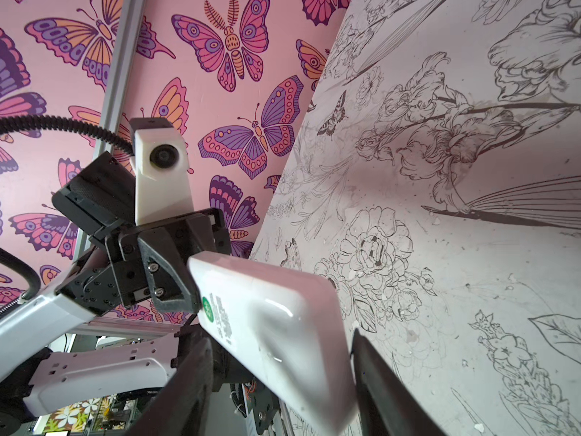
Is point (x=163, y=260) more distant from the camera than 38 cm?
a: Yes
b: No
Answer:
b
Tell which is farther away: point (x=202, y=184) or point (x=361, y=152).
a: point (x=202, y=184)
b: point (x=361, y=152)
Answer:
a
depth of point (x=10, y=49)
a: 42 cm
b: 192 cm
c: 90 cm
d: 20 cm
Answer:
a
